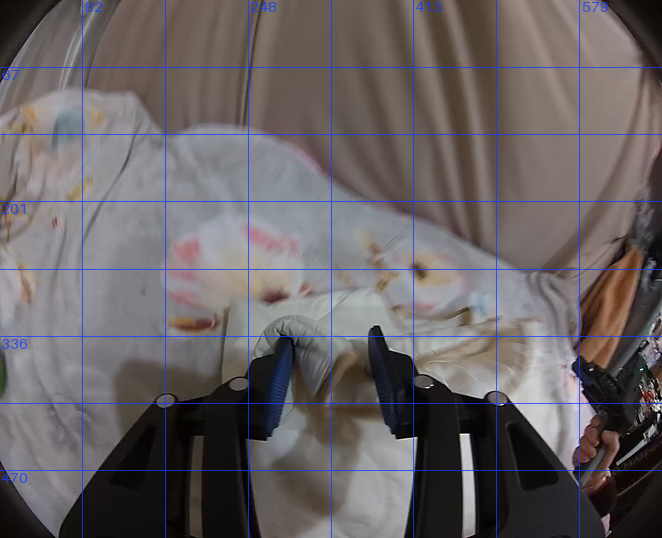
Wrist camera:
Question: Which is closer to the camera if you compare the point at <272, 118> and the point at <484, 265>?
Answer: The point at <272, 118>

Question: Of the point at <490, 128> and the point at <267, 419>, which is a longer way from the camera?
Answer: The point at <490, 128>

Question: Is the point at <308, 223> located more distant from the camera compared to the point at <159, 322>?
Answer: Yep

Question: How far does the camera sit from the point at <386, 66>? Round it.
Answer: Approx. 33 centimetres

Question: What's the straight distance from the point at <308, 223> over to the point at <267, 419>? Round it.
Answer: Approx. 37 centimetres

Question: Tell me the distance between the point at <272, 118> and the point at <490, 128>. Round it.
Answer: Approx. 43 centimetres

